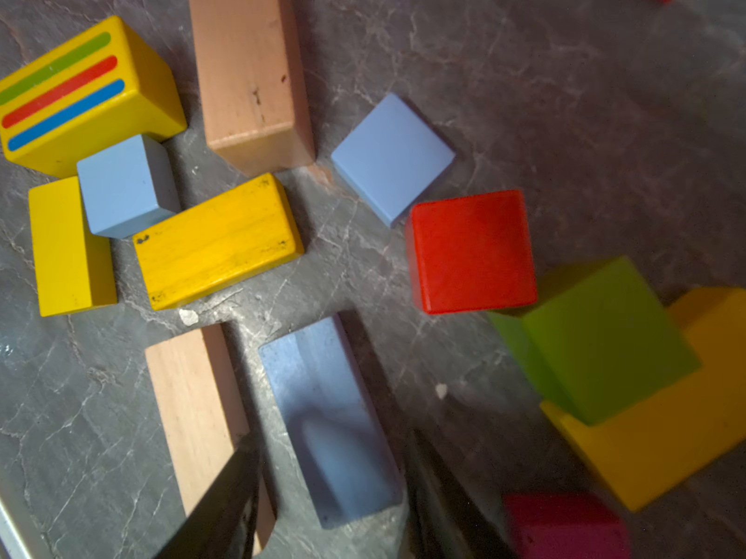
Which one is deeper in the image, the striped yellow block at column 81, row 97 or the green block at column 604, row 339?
The striped yellow block
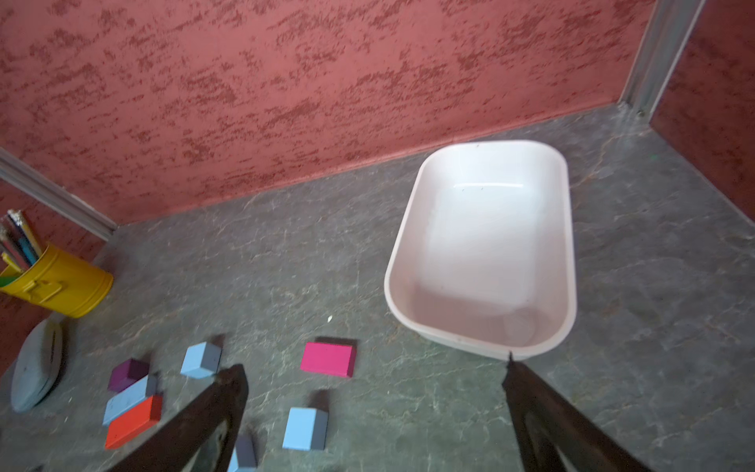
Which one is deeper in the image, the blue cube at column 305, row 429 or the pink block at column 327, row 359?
The pink block
